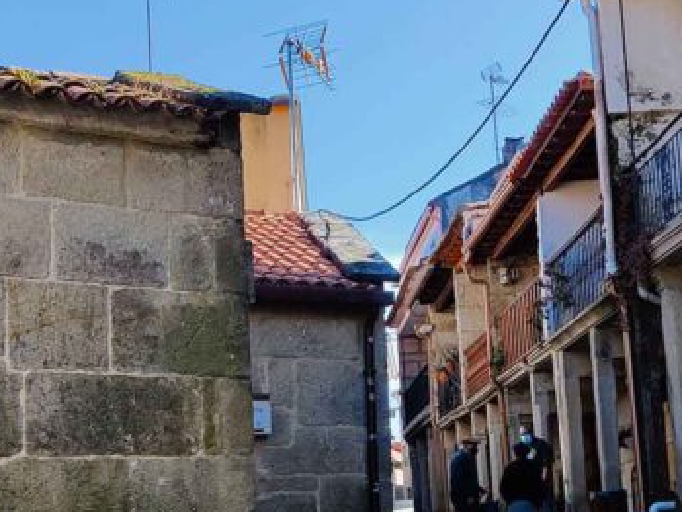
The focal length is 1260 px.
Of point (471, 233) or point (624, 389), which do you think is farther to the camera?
point (471, 233)

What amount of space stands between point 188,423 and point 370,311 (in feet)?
14.1

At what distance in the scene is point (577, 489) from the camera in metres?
18.5

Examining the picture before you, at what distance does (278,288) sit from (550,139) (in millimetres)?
8477

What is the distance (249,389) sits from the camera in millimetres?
5818

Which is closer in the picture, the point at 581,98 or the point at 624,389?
the point at 581,98

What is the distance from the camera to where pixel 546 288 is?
18.8 metres

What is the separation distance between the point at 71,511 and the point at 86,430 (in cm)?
34

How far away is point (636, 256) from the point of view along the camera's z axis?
13893 millimetres

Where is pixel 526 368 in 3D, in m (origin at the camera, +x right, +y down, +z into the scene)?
(3.12, 1.89, 21.02)

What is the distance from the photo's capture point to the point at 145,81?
20.7 ft

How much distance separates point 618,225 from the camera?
1437cm

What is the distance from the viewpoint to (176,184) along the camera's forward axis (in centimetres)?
582

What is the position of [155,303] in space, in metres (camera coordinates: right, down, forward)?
(-0.83, 0.22, 5.65)

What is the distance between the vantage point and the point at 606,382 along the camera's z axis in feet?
54.0

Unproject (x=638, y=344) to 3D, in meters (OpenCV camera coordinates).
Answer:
(3.38, 1.01, 14.23)

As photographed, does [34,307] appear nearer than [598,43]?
Yes

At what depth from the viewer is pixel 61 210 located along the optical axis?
5555 millimetres

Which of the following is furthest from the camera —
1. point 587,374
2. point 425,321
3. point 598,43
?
point 425,321

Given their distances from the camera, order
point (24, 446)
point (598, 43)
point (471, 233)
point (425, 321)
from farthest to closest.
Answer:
point (425, 321)
point (471, 233)
point (598, 43)
point (24, 446)

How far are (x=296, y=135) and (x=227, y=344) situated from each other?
51.3 feet

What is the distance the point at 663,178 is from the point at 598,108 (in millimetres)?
1281

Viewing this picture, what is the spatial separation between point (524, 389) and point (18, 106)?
60.9 feet
